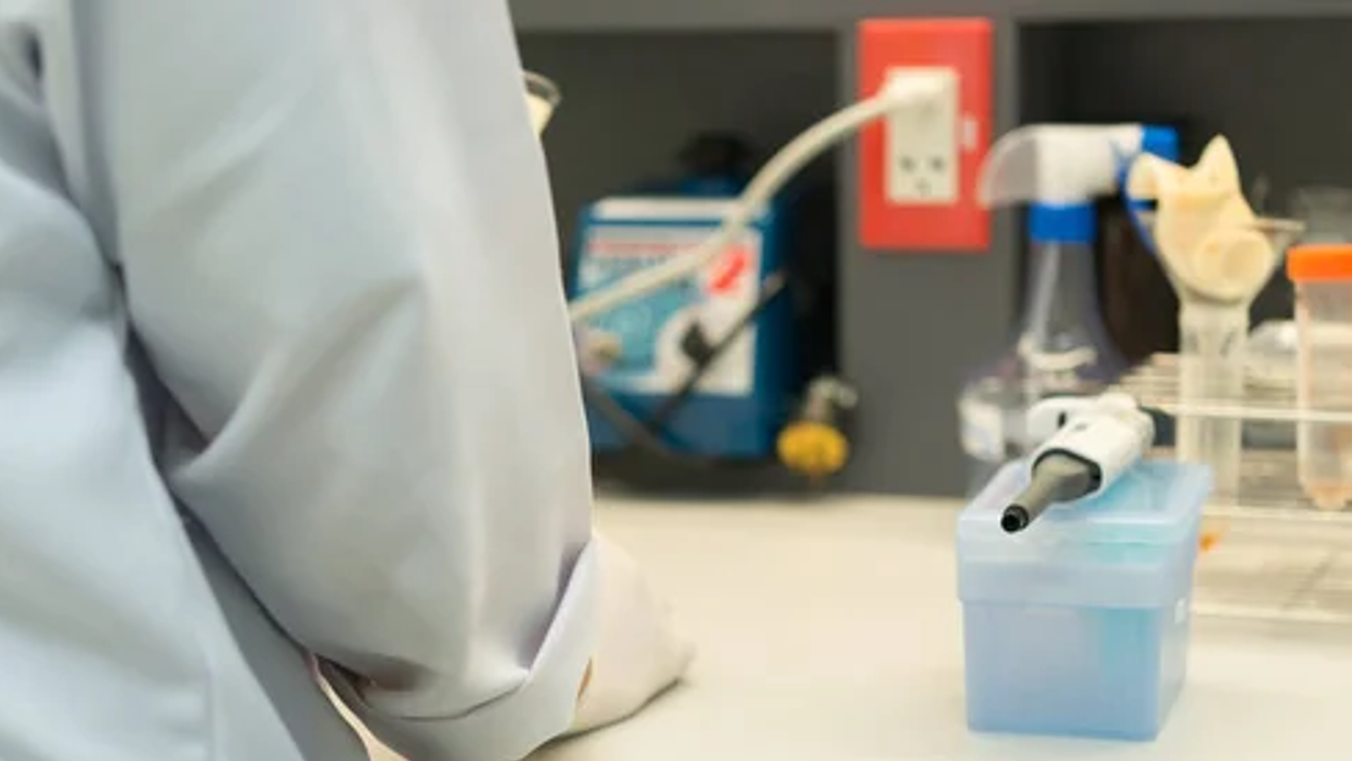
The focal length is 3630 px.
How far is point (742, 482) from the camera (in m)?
1.915
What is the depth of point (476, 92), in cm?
130.3
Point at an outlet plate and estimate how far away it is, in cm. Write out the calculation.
Position in the image: (927, 139)
Edges: (922, 250), (930, 20)
Size in pixels = √((930 − 922)² + (250 − 20)²) = 230 px
Real size ≈ 11.7 cm
Depth = focal length × real size / size in pixels = 3630 × 11.7 / 230 = 184.7 cm
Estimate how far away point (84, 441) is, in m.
1.271
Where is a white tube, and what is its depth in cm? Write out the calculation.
Position in the image: (761, 192)
Edges: (573, 322), (944, 73)
Size in pixels = √((944 − 573)² + (322 − 73)²) = 447 px
Real size ≈ 22.9 cm
Depth = focal length × real size / size in pixels = 3630 × 22.9 / 447 = 186.0 cm
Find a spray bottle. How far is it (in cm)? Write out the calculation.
Position in the image: (1052, 280)
Edges: (977, 491), (1087, 128)
Size in pixels = √((1087 − 977)² + (491 − 128)²) = 379 px
Real size ≈ 18.6 cm
Depth = focal length × real size / size in pixels = 3630 × 18.6 / 379 = 178.1 cm
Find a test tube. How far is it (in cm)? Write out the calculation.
Position in the image: (1328, 366)
Edges: (1328, 247), (1331, 510)
Size in pixels = √((1331 − 1328)² + (510 − 247)²) = 263 px
Real size ≈ 11.7 cm
Depth = focal length × real size / size in pixels = 3630 × 11.7 / 263 = 161.5 cm
